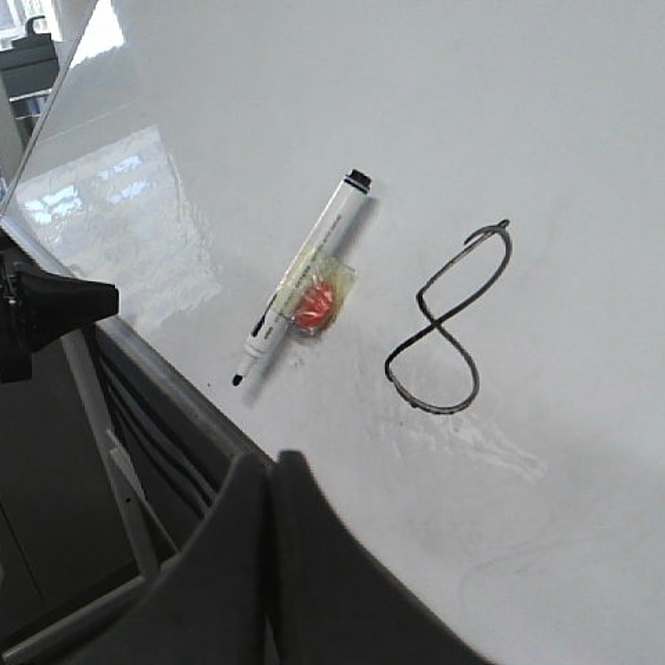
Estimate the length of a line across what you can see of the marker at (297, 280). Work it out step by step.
Physical size ≈ 14.9 cm
Edge pixels: (234, 385), (363, 173)
Apparent size = sqrt((363 - 234)^2 + (385 - 173)^2) = 248 px
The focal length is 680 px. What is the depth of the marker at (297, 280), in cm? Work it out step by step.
Depth = focal length * physical size / apparent size = 680 * 14.9 / 248 = 40.9 cm
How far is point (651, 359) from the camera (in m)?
0.252
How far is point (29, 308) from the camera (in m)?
0.479
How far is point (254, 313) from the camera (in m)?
0.443
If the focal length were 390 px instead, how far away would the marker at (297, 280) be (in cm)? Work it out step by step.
Depth = focal length * physical size / apparent size = 390 * 14.9 / 248 = 23.4 cm
